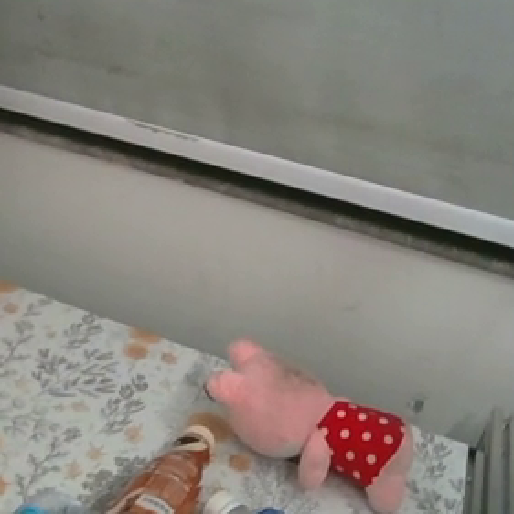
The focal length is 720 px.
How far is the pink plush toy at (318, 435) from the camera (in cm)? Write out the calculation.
Actual span ≈ 20.1 cm
Endpoints: (208, 379), (407, 481)
Apparent span = √((407 − 208)² + (481 − 379)²) = 224 px
Distance from the camera = focal length × actual span ÷ apparent span = 720 × 20.1 ÷ 224 = 64.6 cm
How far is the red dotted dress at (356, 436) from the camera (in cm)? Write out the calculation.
Actual span ≈ 6.7 cm
Endpoints: (326, 415), (389, 460)
Apparent span = √((389 − 326)² + (460 − 415)²) = 77 px
Distance from the camera = focal length × actual span ÷ apparent span = 720 × 6.7 ÷ 77 = 62.6 cm
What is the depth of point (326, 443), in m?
0.653
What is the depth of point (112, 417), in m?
0.707
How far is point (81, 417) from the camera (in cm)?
69.9
